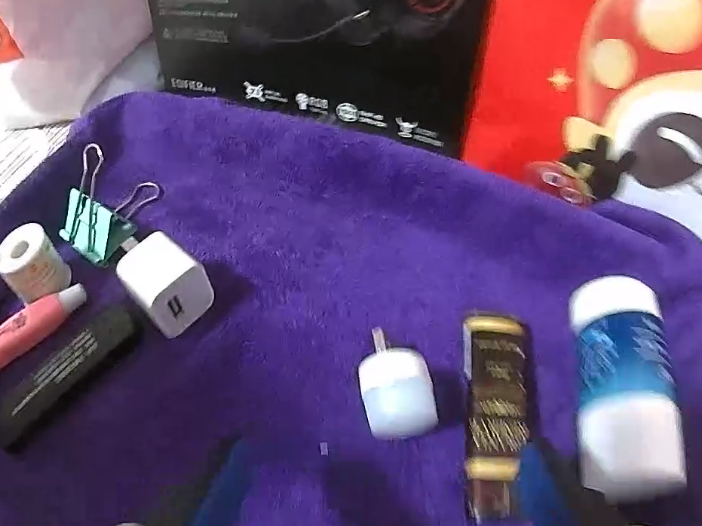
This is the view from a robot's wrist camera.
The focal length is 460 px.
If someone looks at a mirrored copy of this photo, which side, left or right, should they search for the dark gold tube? Left.
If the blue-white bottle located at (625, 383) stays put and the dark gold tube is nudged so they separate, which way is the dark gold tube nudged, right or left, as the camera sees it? Left.
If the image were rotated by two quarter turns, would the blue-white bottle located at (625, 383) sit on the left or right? Left.
